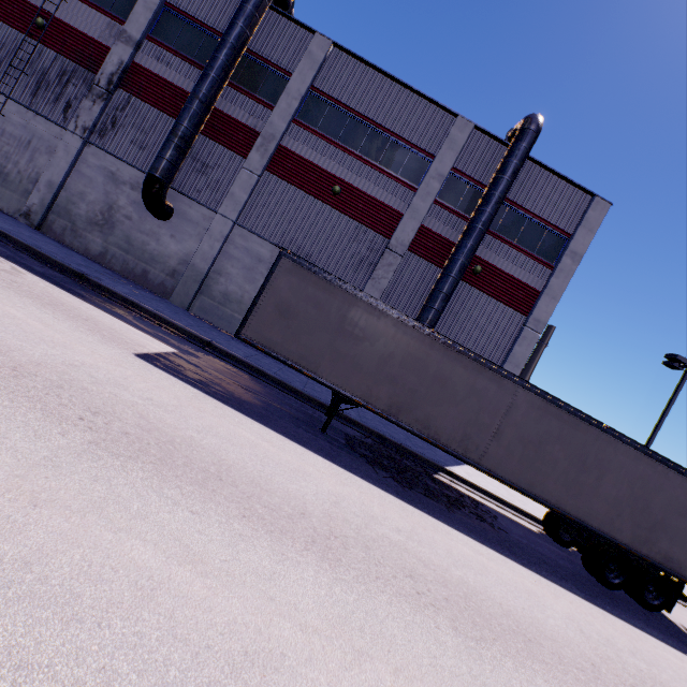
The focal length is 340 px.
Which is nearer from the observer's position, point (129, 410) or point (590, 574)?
point (129, 410)

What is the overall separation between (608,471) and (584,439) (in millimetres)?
1122

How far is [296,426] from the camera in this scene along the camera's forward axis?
29.5 ft

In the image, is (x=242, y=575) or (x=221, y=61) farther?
(x=221, y=61)

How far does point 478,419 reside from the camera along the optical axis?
9.63 m

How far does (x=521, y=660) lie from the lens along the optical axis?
173 inches

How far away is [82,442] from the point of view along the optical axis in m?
4.00

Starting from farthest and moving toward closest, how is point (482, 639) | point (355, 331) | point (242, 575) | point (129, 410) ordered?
point (355, 331), point (129, 410), point (482, 639), point (242, 575)

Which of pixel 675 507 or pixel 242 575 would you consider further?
pixel 675 507

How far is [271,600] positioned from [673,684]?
7903 mm

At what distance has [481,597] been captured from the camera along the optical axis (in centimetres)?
543

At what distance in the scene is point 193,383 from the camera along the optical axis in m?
8.00

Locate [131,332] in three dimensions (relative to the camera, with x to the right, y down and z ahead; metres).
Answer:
(-5.78, -0.31, 9.37)

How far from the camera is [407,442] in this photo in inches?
537

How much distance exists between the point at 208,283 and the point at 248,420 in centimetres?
1132

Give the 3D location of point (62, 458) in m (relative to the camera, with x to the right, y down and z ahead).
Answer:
(-2.95, 1.21, 3.61)

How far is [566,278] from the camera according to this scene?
56.8ft

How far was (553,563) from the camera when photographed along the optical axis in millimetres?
9289

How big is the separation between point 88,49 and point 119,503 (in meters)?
22.8

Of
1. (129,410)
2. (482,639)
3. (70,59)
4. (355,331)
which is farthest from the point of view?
(70,59)

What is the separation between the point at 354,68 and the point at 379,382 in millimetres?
16456

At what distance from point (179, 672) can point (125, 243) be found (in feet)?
61.2

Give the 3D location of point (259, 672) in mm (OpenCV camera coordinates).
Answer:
(-632, 2469, 2578)
